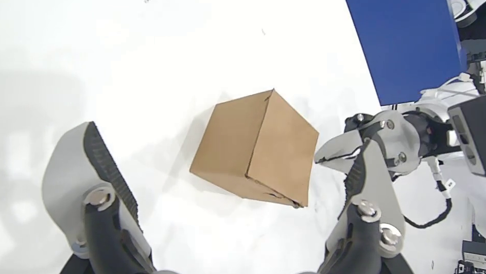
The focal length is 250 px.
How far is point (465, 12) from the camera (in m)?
1.739
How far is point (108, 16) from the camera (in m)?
0.201
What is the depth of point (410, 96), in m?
1.047
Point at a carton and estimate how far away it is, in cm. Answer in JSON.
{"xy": [254, 148], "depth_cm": 19.2}
